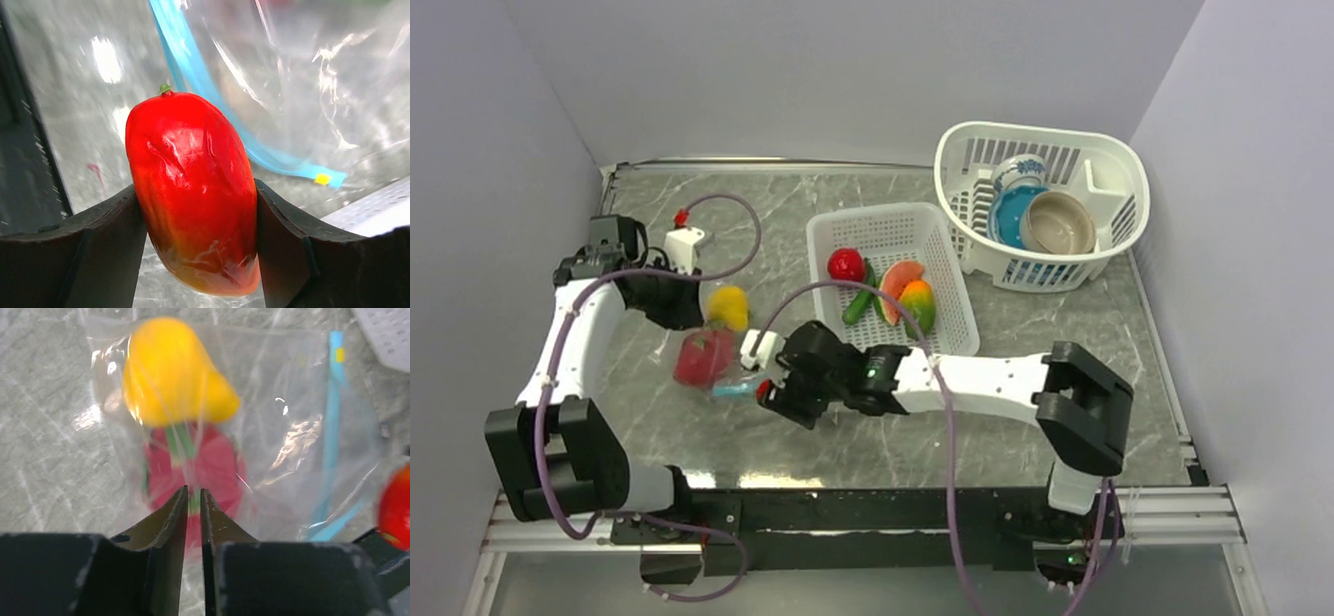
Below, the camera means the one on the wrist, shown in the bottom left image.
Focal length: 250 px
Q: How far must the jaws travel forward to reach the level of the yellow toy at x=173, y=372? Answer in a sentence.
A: Only counting the approach direction, the yellow toy at x=173, y=372 is forward of the fingertip plane by 12.1 centimetres.
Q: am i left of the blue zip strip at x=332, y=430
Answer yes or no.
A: yes
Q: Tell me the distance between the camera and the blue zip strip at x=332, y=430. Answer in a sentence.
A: Looking through the camera, the blue zip strip at x=332, y=430 is about 29.6 centimetres away.
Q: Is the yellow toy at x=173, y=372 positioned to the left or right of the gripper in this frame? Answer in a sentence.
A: The yellow toy at x=173, y=372 is positioned to the gripper's left.
